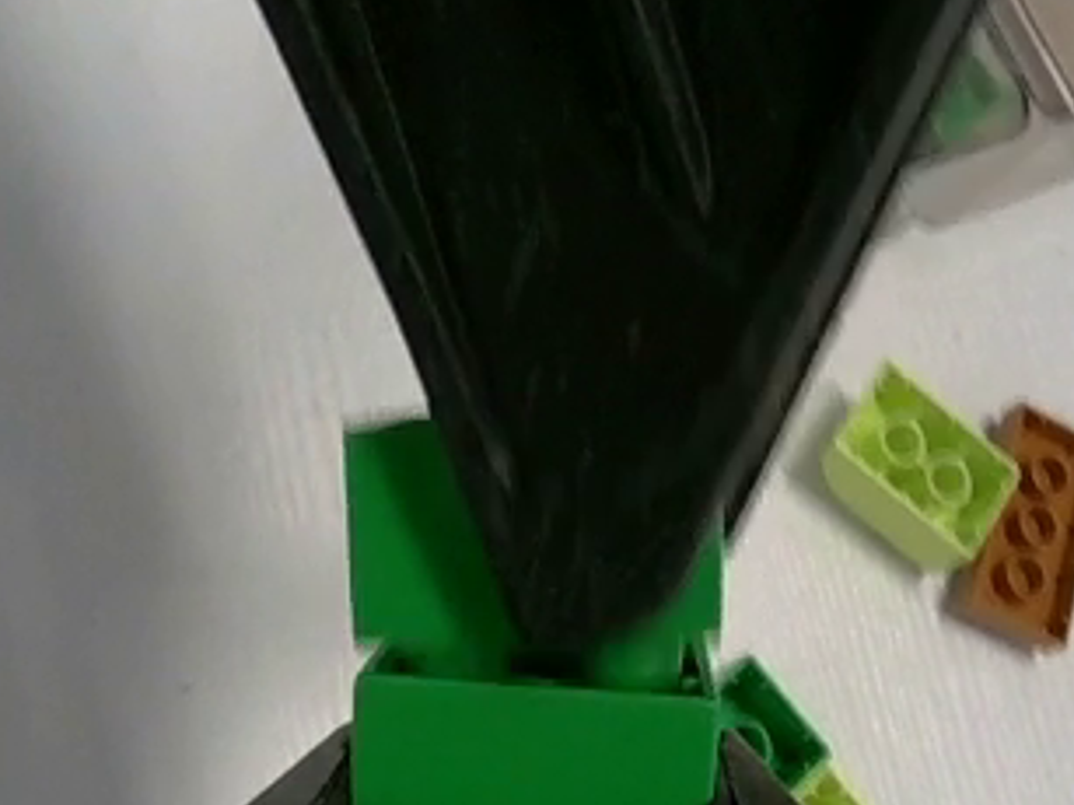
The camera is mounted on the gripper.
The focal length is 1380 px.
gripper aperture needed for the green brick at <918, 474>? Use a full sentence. The green brick at <918, 474> measures 4.7 centimetres across.
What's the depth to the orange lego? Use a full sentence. From the viewpoint of this photo, the orange lego is 37.0 centimetres away.
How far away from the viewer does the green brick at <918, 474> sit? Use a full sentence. The range from the camera to the green brick at <918, 474> is 36.1 centimetres.
